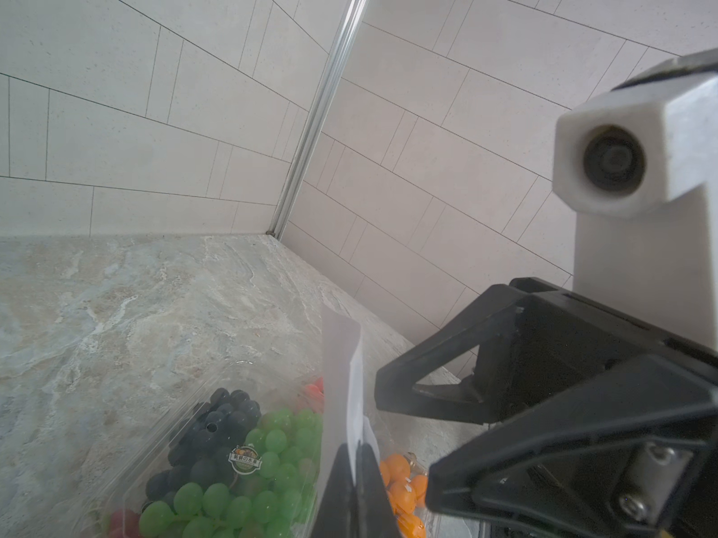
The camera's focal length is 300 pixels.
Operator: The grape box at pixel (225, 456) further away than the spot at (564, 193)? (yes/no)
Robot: Yes.
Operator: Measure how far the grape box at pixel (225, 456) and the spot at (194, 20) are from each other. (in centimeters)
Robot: That's roughly 58.3 cm.
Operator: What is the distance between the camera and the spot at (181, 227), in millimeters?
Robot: Around 650 mm.
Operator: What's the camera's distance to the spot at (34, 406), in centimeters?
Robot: Estimated at 25.6 cm.
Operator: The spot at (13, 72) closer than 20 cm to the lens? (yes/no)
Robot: No.
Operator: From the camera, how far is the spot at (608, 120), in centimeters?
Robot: Depth: 10.2 cm.
